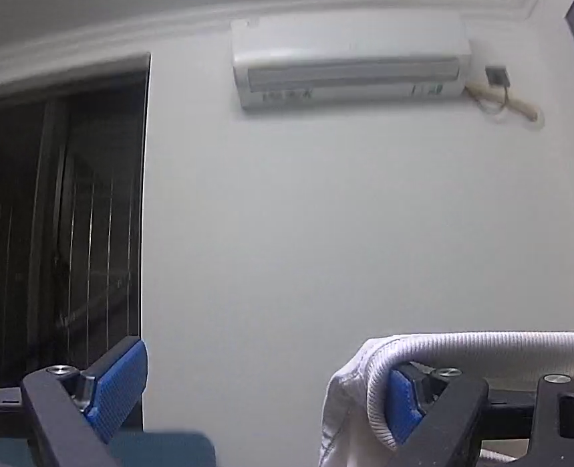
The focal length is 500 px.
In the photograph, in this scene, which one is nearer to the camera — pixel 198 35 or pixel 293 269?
pixel 293 269

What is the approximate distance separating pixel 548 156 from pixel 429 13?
0.66 m

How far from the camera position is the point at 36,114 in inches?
75.71

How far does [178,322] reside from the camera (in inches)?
61.35

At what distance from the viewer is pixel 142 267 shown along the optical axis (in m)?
1.62

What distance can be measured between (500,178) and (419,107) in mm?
382

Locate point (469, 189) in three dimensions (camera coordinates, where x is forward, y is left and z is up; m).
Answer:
(1.610, -0.620, 0.146)

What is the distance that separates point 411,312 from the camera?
4.970ft

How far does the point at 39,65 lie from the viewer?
6.108ft

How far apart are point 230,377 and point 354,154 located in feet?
2.74

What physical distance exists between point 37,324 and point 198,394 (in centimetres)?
69.6

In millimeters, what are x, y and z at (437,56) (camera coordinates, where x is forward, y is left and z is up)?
(1528, -504, 581)

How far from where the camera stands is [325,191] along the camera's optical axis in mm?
1639

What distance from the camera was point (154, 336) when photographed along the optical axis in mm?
1553

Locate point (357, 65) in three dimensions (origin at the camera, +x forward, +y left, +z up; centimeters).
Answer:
(156.6, -23.8, 55.1)

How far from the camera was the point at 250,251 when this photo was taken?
5.255 ft

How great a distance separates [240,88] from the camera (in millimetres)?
1639

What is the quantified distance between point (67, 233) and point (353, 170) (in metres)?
1.10

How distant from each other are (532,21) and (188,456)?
6.767 feet

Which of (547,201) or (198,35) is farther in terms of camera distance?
(198,35)
